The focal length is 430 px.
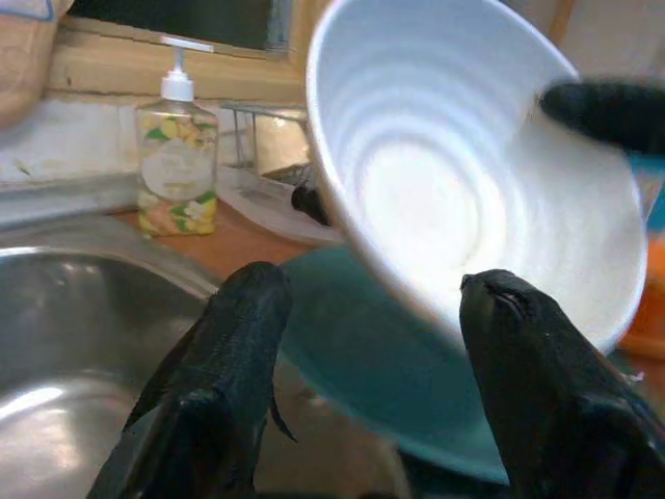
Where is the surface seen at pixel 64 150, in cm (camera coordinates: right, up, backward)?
(-27.6, 10.7, -42.4)

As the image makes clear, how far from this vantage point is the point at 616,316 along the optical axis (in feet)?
0.55

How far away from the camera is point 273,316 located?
0.08m

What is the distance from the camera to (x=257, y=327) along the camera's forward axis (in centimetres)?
7.4

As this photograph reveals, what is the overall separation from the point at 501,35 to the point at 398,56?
0.196 ft

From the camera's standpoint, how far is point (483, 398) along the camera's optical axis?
85mm

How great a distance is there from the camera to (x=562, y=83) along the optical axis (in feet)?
0.64

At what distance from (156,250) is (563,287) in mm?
326

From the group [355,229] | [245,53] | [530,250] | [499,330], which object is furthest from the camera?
[245,53]

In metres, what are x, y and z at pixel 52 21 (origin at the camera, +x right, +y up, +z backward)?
(-0.254, 0.210, -0.372)

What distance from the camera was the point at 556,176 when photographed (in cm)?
21.5

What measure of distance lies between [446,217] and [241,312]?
146 mm

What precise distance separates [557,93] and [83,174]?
450 mm

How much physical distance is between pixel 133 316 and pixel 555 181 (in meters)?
0.34

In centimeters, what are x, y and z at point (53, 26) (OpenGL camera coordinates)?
(-25.5, 20.7, -37.5)

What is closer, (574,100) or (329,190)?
(329,190)

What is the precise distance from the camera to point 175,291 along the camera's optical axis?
339 millimetres

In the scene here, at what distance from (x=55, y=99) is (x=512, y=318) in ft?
1.56

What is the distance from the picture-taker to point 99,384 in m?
0.39

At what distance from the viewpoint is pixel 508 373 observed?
7.4 cm

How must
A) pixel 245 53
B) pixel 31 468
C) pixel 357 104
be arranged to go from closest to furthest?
pixel 357 104, pixel 31 468, pixel 245 53

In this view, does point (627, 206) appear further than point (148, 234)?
No

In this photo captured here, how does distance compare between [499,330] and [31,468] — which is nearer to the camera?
[499,330]
